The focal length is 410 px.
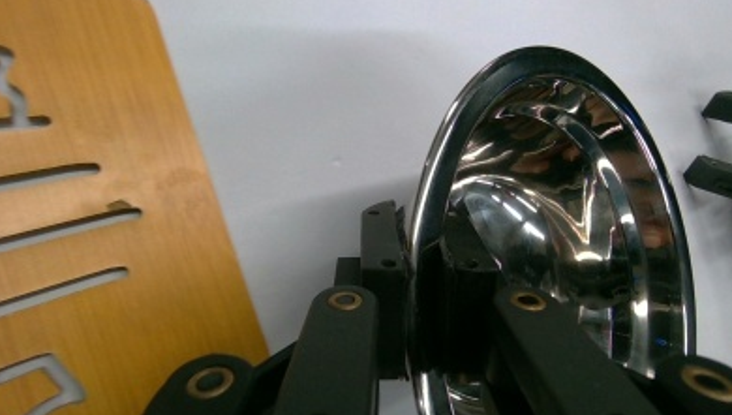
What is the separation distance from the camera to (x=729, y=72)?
396mm

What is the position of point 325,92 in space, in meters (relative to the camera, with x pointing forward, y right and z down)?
(0.161, -0.016, -0.045)

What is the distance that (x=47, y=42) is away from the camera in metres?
0.115

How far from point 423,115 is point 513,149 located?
43 millimetres

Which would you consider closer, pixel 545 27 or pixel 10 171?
pixel 10 171

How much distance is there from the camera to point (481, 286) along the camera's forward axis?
77 mm

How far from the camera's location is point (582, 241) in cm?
17.6

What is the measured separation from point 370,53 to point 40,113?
0.386ft

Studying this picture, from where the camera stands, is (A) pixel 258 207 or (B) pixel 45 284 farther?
(A) pixel 258 207

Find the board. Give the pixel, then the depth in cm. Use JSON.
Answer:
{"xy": [81, 194], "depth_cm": 11.2}

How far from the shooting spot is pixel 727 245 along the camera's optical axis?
32.2cm

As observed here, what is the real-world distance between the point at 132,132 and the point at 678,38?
1.406 ft

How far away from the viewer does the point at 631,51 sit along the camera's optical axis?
29.9 centimetres

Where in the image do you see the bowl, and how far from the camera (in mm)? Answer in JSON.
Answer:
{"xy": [550, 222], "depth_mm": 176}

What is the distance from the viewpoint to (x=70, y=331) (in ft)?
0.345

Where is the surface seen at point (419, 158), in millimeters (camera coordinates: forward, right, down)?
(179, 24, -21)

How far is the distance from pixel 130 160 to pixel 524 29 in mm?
217

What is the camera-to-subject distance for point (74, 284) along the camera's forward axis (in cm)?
10.7

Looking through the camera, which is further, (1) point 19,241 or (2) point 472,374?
(1) point 19,241
